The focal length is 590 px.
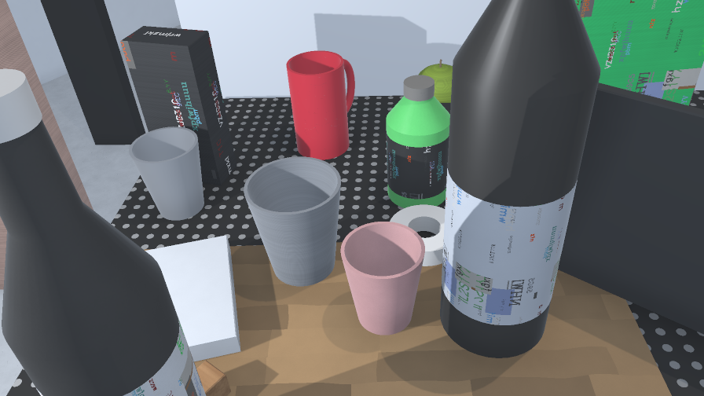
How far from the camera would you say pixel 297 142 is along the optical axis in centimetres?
72.3

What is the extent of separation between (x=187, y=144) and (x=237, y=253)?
0.14 m

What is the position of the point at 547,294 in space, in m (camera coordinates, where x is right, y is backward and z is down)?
(0.147, -0.444, 0.072)

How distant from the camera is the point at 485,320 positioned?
1.470 feet

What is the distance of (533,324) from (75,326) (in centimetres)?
32.9

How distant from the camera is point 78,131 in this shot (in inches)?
96.12

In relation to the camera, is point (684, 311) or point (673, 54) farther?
point (673, 54)

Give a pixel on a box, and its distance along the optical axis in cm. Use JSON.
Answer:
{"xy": [182, 91], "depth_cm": 61.6}

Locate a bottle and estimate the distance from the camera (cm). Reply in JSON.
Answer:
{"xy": [417, 145], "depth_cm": 57.9}

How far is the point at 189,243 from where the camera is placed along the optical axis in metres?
0.57

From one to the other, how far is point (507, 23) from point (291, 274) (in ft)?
0.99

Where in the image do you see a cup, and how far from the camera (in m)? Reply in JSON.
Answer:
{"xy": [170, 175], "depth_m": 0.594}

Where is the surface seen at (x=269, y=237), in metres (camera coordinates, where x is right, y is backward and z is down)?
(-0.071, -0.508, 0.034)

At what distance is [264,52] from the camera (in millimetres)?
887

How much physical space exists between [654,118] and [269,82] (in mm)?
636

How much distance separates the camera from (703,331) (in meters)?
0.47

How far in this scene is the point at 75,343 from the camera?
0.859 feet

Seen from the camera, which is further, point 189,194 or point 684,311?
point 189,194

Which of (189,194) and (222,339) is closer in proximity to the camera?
(222,339)

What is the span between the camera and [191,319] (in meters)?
0.49
